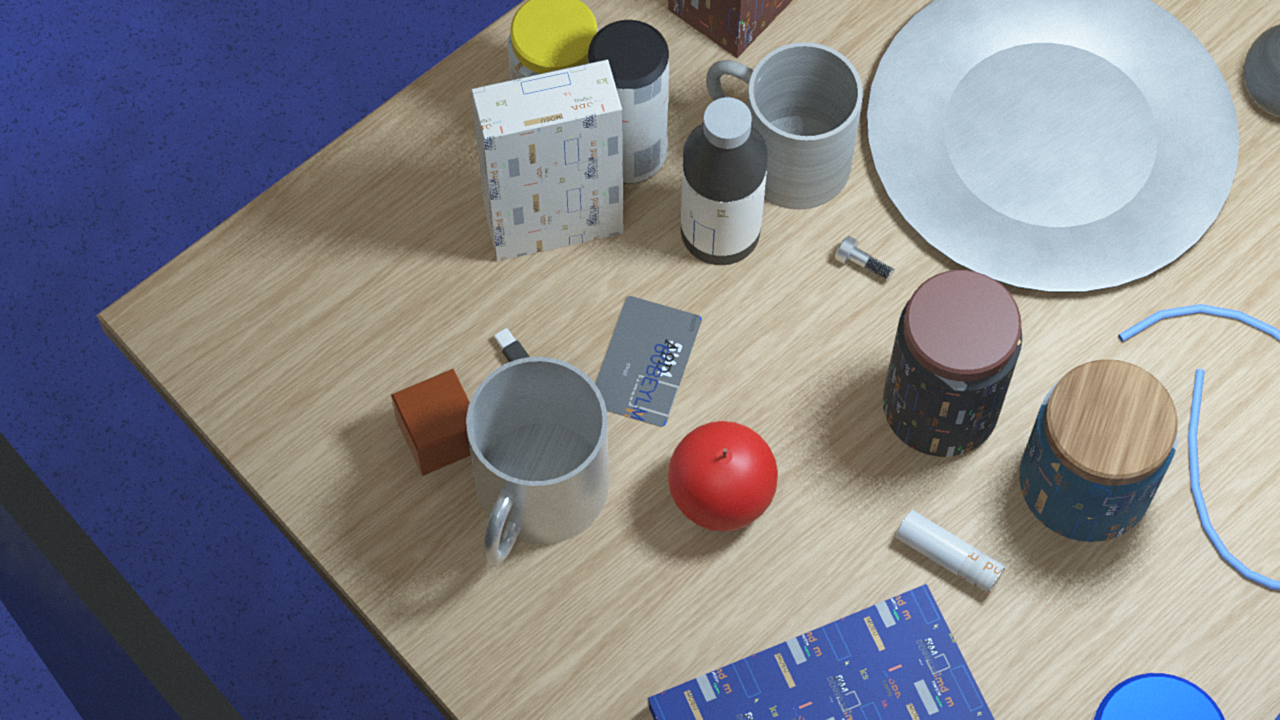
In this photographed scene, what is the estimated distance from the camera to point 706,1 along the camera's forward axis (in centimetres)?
174.6

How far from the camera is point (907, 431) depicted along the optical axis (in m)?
1.630

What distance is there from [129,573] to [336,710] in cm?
23.8

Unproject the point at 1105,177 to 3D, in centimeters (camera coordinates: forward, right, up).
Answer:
(173.4, 32.3, 12.7)

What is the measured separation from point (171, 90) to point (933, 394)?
3.972ft

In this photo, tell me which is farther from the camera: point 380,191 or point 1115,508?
point 380,191

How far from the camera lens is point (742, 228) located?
1.667 metres

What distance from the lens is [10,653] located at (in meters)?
2.282

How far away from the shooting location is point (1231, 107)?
1.746 meters

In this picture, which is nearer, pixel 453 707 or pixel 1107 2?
pixel 453 707

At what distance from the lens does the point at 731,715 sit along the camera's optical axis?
155.6 centimetres

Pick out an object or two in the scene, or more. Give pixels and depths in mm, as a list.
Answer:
- card [647,360]: 1678 mm
- plate [1053,137]: 1748 mm

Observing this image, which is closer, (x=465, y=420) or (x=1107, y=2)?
(x=465, y=420)

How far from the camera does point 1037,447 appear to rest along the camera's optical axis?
1567 mm

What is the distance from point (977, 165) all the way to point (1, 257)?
112.0 centimetres

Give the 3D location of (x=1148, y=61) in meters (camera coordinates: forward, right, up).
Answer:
(1.768, 0.359, 0.211)

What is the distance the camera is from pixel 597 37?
1630 millimetres

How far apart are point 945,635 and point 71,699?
0.861m
